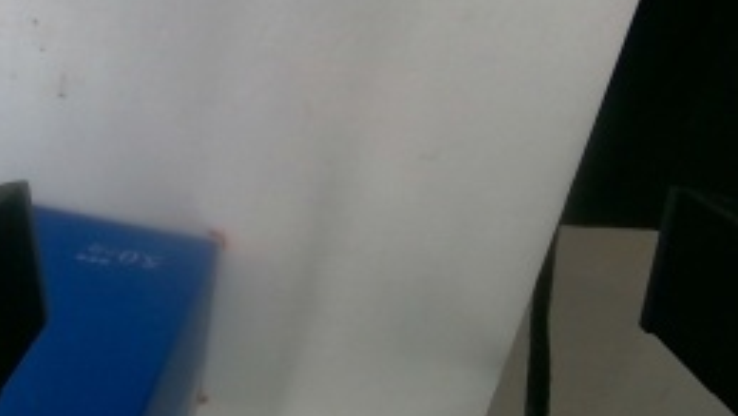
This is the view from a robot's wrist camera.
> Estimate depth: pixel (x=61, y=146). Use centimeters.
26.0
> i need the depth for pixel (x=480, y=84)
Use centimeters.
25.6
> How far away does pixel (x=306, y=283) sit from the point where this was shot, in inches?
11.5
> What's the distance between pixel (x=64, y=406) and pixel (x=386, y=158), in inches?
6.1
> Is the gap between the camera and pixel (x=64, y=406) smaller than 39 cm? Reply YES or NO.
YES
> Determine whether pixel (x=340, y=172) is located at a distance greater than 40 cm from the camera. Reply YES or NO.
NO
